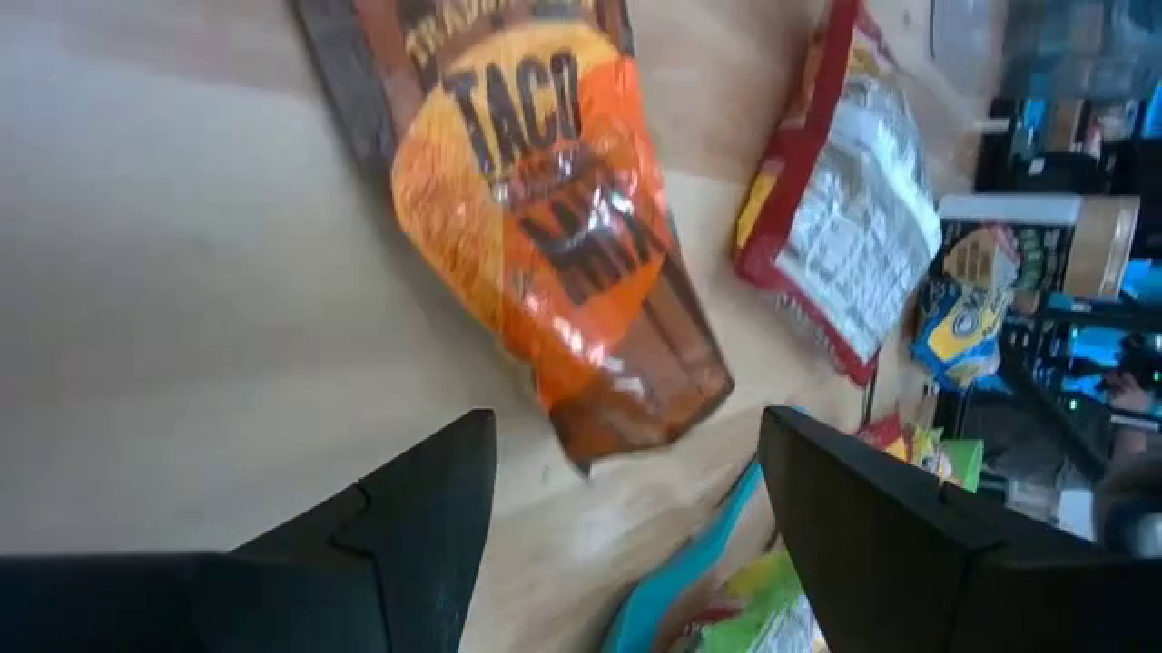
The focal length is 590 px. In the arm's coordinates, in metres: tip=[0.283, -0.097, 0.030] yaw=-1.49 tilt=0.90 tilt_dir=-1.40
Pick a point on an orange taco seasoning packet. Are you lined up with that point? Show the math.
Orange taco seasoning packet: pixel (482, 87)
Spot straight below the gripper: (575, 413)
Gap right in the picture ~ -0.001 m
Gap up in the picture ~ 0.063 m
Picture right, in the arm's axes = (cos(yaw), sin(yaw)) = (cos(-1.49), sin(-1.49)) = (0.081, -0.997)
Picture up, in the arm's axes = (-sin(yaw), cos(yaw)) = (0.997, 0.081)
Move = gap right * picture right + gap up * picture up = -0.001 * (0.081, -0.997) + 0.063 * (0.997, 0.081) = (0.063, 0.006) m
Target = tip + move = (0.283, -0.097) + (0.063, 0.006) = (0.346, -0.091) m
Length of the move = sqrt(0.063**2 + 0.006**2) = 0.063 m
Lined up (within 0.02 m)? 0.063 >= 0.02, so no
